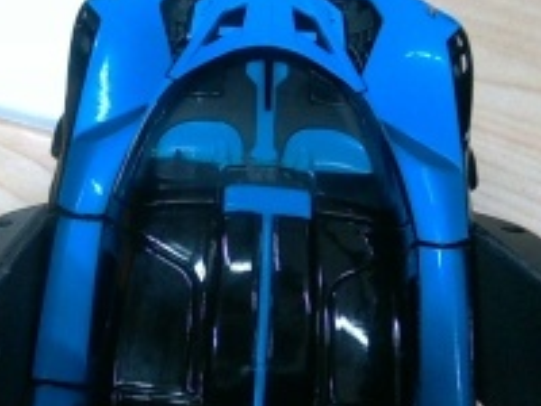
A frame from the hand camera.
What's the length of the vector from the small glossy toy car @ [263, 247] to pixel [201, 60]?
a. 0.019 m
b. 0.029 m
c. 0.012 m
b. 0.029 m
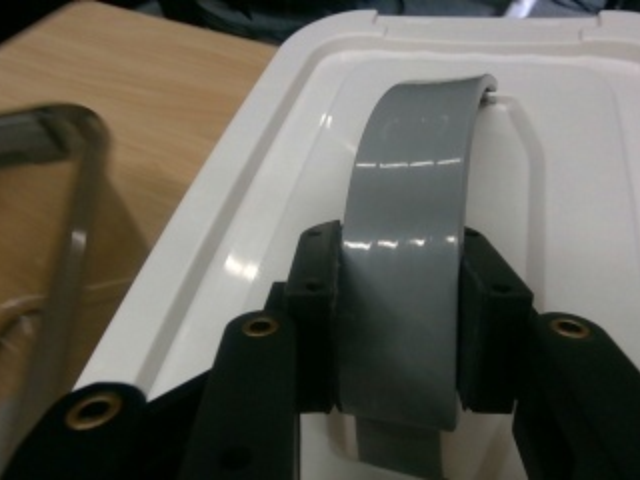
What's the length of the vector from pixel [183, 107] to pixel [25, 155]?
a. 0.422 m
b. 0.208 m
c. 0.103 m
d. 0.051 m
b. 0.208 m
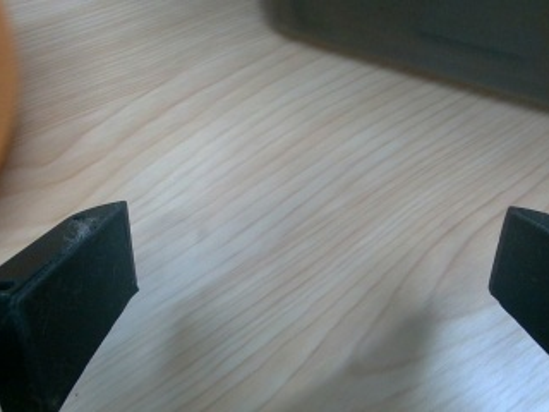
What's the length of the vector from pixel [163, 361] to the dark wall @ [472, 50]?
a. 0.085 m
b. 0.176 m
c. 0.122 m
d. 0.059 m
b. 0.176 m
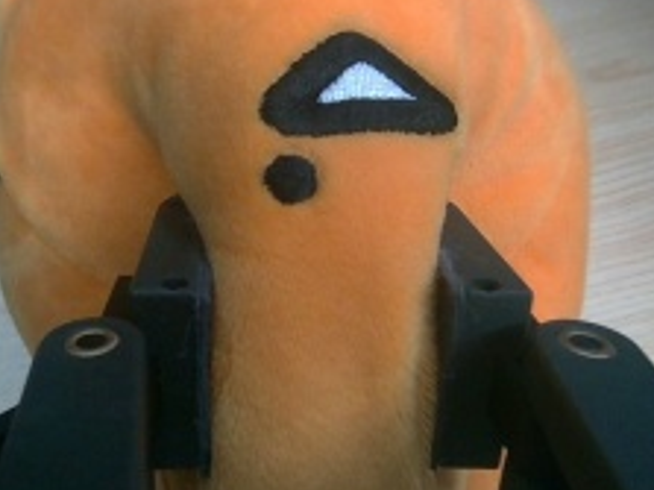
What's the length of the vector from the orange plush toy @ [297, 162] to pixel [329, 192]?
0.005 m
